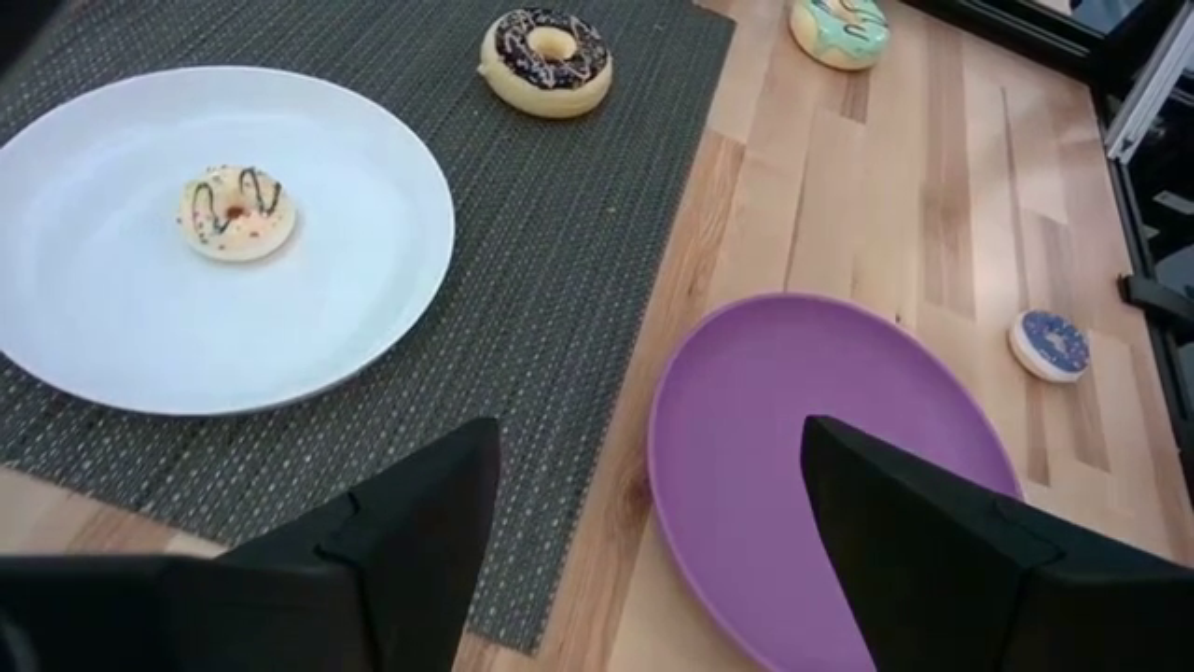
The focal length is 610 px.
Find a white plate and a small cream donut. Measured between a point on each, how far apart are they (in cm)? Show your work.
White plate: at (155, 329), depth ≈ 25.5 cm
Small cream donut: at (545, 68), depth ≈ 36.0 cm
Gap in the image plane ≈ 22.3 cm
Depth gap = 36.0 - 25.5 = 10.5 cm
Straight-line distance = √(gap in the image plane² + depth gap²) = √(22.3² + 10.5²) = 24.6 cm
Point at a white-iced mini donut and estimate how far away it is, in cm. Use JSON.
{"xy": [237, 213], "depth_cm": 27.2}
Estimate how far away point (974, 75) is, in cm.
54.4
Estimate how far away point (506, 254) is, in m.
0.323
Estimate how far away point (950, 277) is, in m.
0.404
